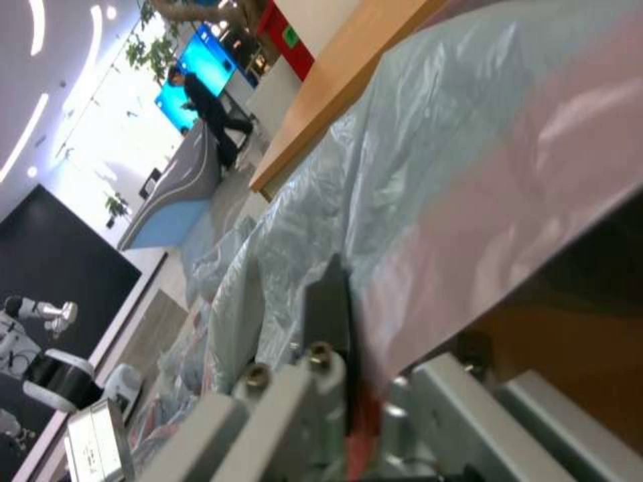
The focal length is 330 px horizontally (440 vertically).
<question>what depth is pixel (41, 282) at
Options: 2.91 meters | 5.14 meters</question>
<answer>5.14 meters</answer>
<question>what depth is pixel (198, 139) at
Options: 5.60 meters | 2.37 meters | 3.64 meters | 1.54 meters</question>
<answer>5.60 meters</answer>
<question>what depth is pixel (217, 271) at
Options: 0.57 meters | 1.09 meters</question>
<answer>1.09 meters</answer>
<question>what depth is pixel (272, 124) at
Options: 0.39 meters | 1.19 meters | 2.09 meters | 0.68 meters</question>
<answer>1.19 meters</answer>
<question>what depth is pixel (80, 433) at
Options: 0.19 meters | 0.40 meters | 0.84 meters</question>
<answer>0.19 meters</answer>
<question>what depth is pixel (214, 165) at
Options: 5.72 meters | 10.27 meters</question>
<answer>5.72 meters</answer>
<question>At what distance from the camera does pixel (158, 191) appear?
Options: 7.91 meters | 15.79 meters | 11.17 meters | 5.59 meters</question>
<answer>5.59 meters</answer>
<question>Could you work out the distance between pixel (198, 139) and pixel (272, 124)?
Options: 4.91 meters | 7.76 meters</question>
<answer>4.91 meters</answer>
